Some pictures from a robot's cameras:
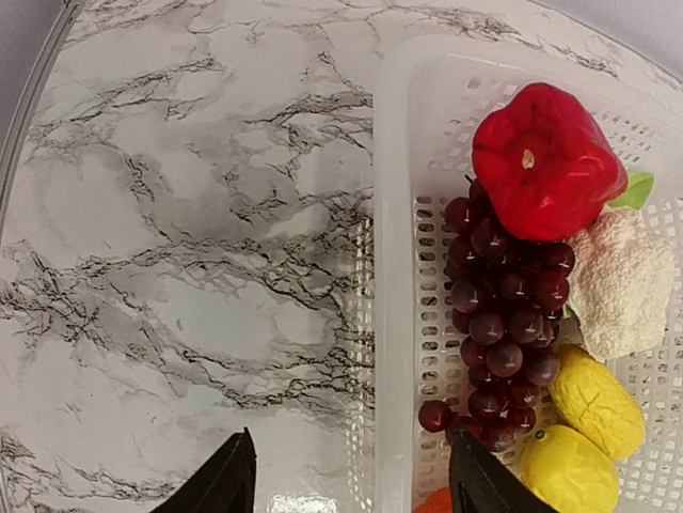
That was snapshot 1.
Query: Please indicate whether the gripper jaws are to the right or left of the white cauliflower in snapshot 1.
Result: left
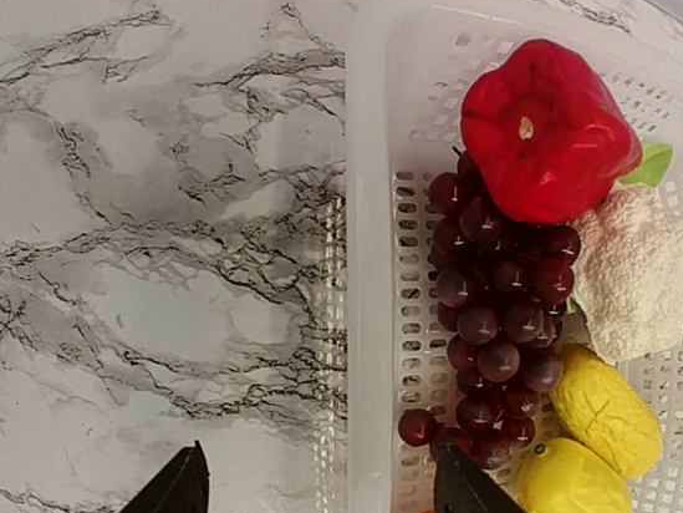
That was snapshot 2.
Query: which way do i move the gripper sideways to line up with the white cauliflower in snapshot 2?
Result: right
